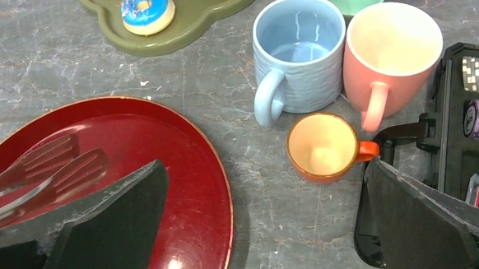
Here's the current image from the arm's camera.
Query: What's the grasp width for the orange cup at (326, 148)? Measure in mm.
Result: Approx. 65 millimeters.
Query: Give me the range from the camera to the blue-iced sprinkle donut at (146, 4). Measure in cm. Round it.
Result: Approx. 46 centimeters.
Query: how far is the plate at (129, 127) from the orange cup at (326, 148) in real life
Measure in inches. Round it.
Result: Approx. 9 inches.
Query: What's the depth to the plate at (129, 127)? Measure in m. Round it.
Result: Approx. 0.41 meters.
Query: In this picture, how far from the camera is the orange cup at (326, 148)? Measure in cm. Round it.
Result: Approx. 32 centimeters.
